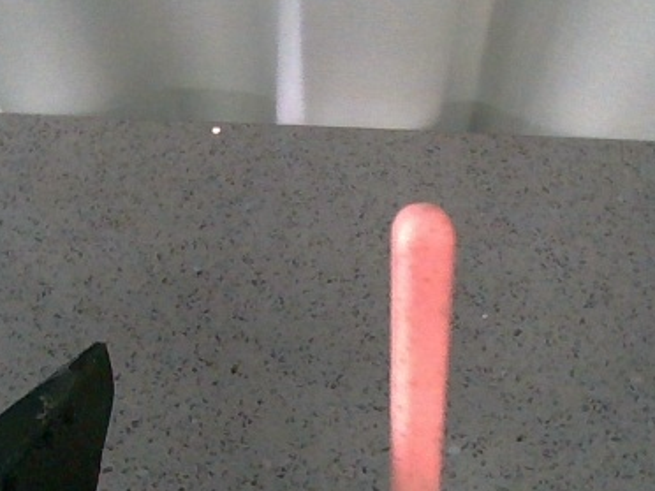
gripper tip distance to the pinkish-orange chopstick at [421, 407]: 1.1 cm.
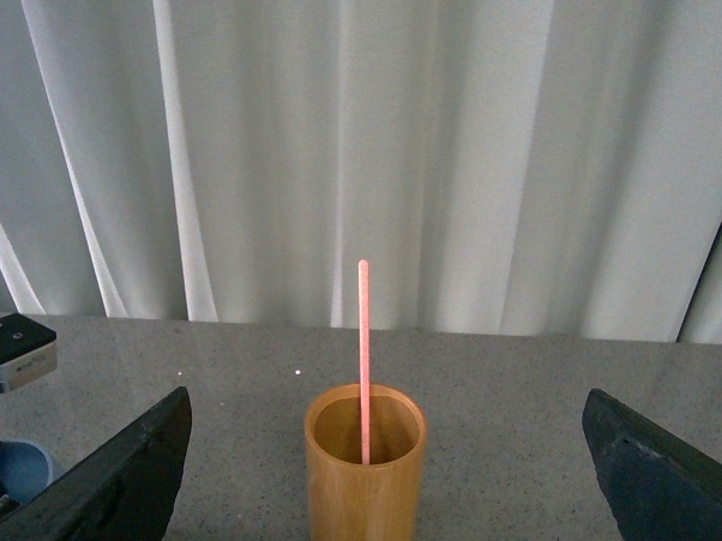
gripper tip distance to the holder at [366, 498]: 22.2 cm.
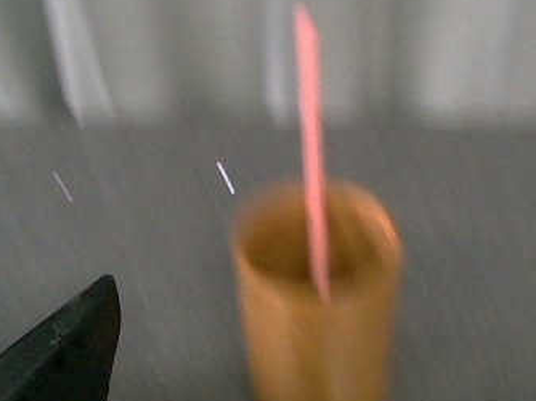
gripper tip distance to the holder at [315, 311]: 19.3 cm.
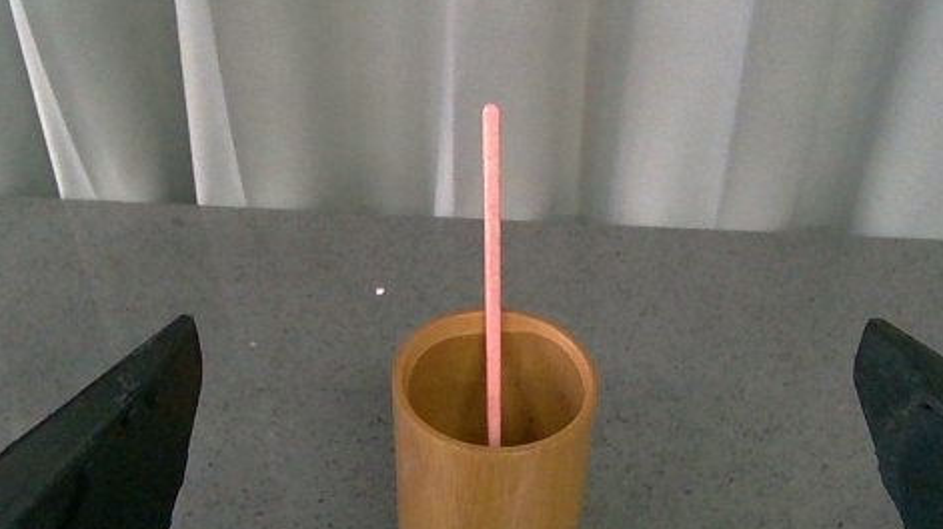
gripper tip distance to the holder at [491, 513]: 22.7 cm.
